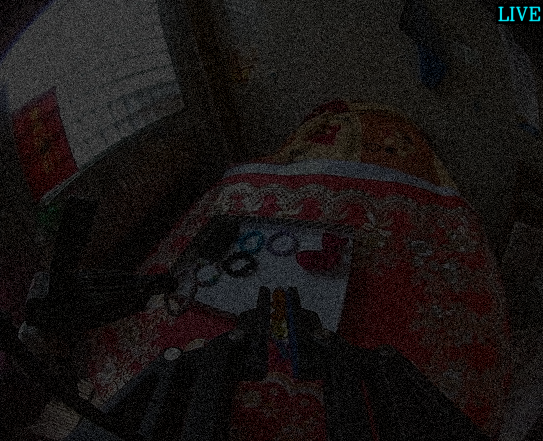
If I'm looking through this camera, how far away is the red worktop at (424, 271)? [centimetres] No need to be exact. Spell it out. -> Thirty centimetres
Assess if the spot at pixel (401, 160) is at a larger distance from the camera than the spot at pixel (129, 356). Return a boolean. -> True
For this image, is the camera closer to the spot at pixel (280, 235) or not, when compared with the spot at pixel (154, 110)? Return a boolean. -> True
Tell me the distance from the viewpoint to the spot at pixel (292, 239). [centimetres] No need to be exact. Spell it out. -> Forty-two centimetres
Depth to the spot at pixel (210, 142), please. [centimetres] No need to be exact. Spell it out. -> Seventy-eight centimetres
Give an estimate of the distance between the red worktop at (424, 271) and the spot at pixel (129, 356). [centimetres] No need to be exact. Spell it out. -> Fifty-seven centimetres
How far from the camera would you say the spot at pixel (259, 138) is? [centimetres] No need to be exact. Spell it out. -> Eighty-eight centimetres
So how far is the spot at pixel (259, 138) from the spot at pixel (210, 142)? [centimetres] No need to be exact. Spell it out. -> Twenty-three centimetres
